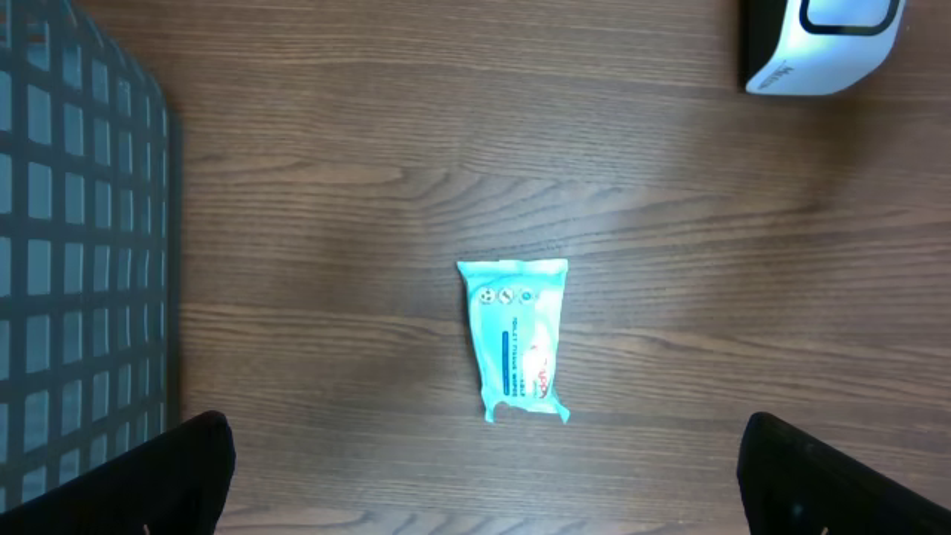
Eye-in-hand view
- For the fingers to point straight at the grid at [83, 116], how much horizontal and vertical travel is needed? Use a full sentence.
- The sideways and vertical offset from the gripper's axis to the grid at [83, 116] is 0.214 meters to the left and 0.033 meters up.
- Tool tip moves 0.4 meters along its heading. Still short of the teal packet at [513, 289] afterwards? (Y/N)
- N
- distance left right from fingers to the teal packet at [513, 289]? Use a full sentence.
- Lining my fingers up with the teal packet at [513, 289] takes a sideways move of 0.027 meters to the right.
